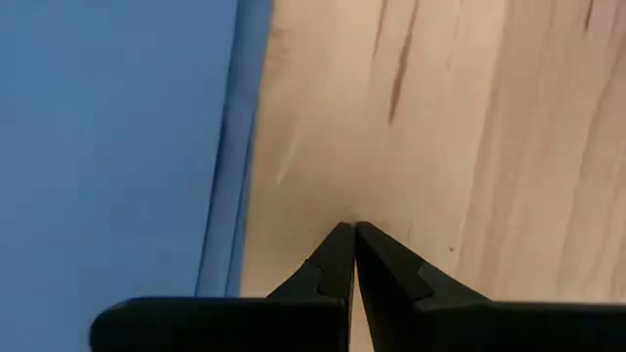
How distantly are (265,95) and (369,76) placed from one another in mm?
38

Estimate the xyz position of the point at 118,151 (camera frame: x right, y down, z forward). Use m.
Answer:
(-0.064, -0.009, 0.103)

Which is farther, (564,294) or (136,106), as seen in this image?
(564,294)

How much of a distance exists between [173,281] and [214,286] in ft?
0.046

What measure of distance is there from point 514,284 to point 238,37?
0.145 meters

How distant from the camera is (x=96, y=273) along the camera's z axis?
0.343 ft

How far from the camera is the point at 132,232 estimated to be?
106 mm

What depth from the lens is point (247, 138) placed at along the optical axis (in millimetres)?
109

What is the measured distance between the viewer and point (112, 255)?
4.14 inches

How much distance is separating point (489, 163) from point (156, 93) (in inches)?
4.90

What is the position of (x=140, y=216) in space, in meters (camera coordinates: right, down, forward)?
(-0.059, 0.013, 0.106)

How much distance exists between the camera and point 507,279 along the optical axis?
0.131 meters

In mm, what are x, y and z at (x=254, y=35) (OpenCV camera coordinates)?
(-21, -48, 107)

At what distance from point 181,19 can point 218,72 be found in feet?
0.067

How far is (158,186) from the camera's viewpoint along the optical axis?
10.6 cm

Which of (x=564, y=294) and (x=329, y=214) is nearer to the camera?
(x=329, y=214)

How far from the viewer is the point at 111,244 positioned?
10.5 cm

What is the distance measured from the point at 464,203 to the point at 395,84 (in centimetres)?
5.4

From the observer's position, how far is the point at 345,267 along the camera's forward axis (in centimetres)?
7.0

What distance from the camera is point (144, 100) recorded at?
0.103 metres
